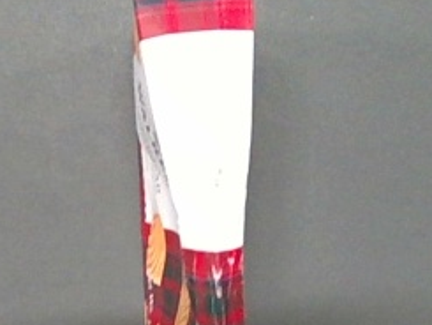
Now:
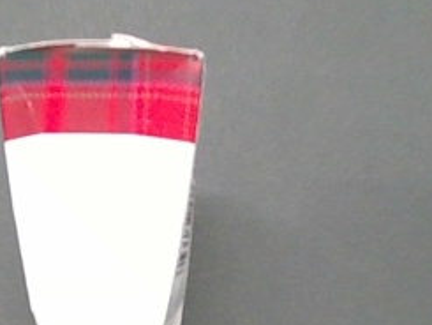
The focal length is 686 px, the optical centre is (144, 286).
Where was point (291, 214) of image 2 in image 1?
[337, 29]
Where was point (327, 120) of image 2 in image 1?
out of view
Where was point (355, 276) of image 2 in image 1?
[401, 90]
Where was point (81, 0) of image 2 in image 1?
out of view
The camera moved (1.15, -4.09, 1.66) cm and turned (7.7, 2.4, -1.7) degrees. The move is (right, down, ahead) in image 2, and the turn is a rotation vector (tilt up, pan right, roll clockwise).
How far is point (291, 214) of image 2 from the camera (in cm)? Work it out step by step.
Same point in image 1: (337, 29)
Lens distortion: small
Without the rotation = (337, 29) rotated by (-7.7, -2.4, 1.7) degrees = (305, 137)
Disparity in y = 137 - 214 = -77 px
Pixels from centre = 137 - 286 = -149 px
Depth = (focal length · move down - pixels from centre · move ahead) / disparity = (686 · (-4.09) - (-149) · 1.66) / (-77) = (-2805.74 - (-247.34)) / (-77) = -2558.4 / (-77) = 33.2 cm
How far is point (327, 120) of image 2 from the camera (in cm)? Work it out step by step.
Same point in image 1: out of view, so can't triangulate
Estimated depth ≈ 32.4 cm
